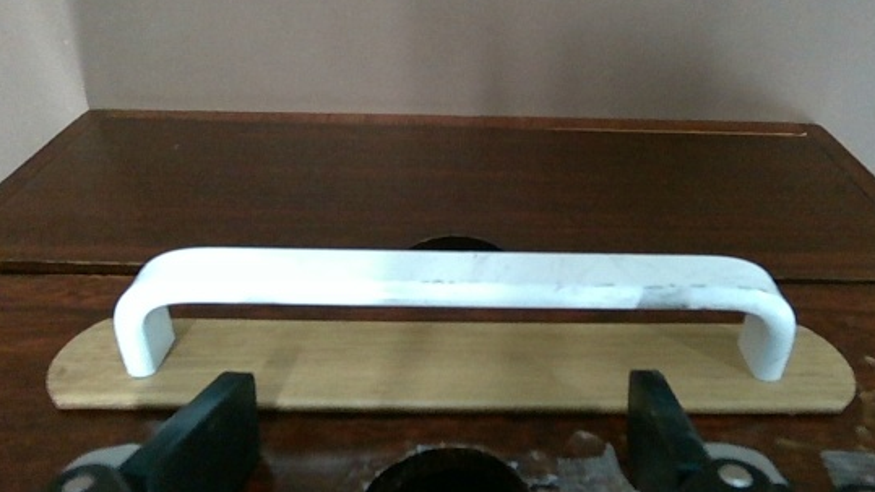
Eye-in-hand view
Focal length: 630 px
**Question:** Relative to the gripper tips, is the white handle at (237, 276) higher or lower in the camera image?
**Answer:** In the camera image, the white handle at (237, 276) appears higher than the gripper tips.

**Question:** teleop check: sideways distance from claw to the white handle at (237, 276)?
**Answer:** Something like 4.6cm left.

